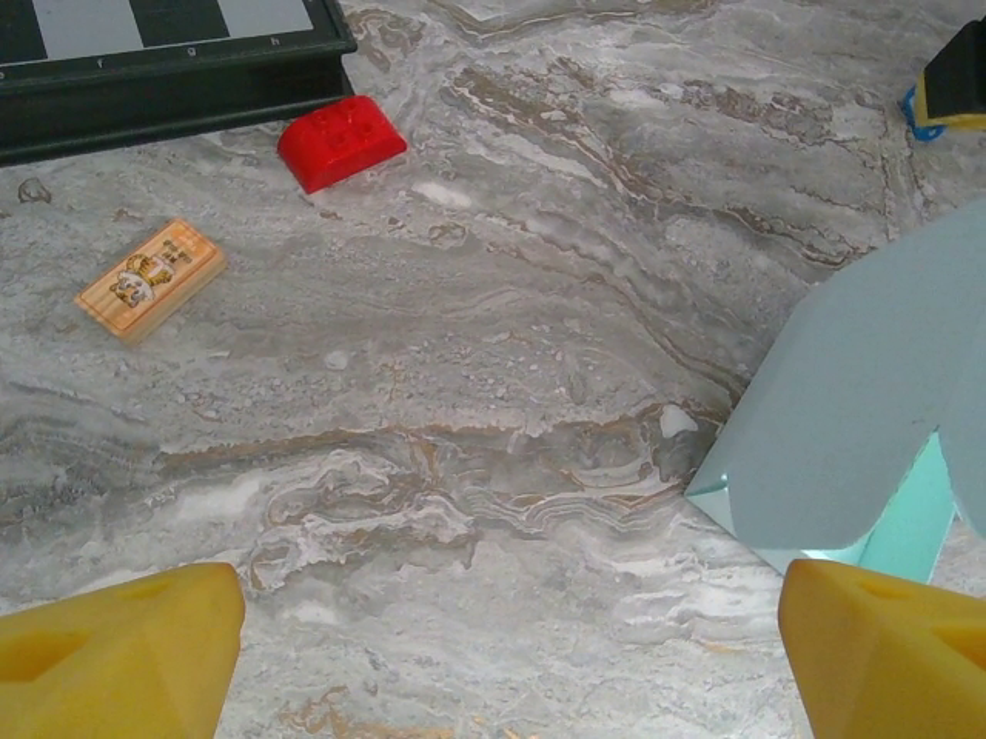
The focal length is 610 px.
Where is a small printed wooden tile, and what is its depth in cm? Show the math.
Pixel: (173, 265)
Endpoints: (102, 323), (204, 236)
Size in the image = √((204 − 102)² + (323 − 236)²) = 134 px
Real size ≈ 5.9 cm
Distance from the camera = focal length × real size ÷ size in the image = 610 × 5.9 ÷ 134 = 26.9 cm
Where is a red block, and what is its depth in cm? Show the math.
Pixel: (347, 137)
Endpoints: (287, 164), (387, 119)
Size in the image = √((387 − 287)² + (164 − 119)²) = 110 px
Real size ≈ 5.9 cm
Distance from the camera = focal length × real size ÷ size in the image = 610 × 5.9 ÷ 110 = 32.7 cm
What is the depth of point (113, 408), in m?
0.27
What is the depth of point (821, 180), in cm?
41.2
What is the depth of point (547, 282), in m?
0.34
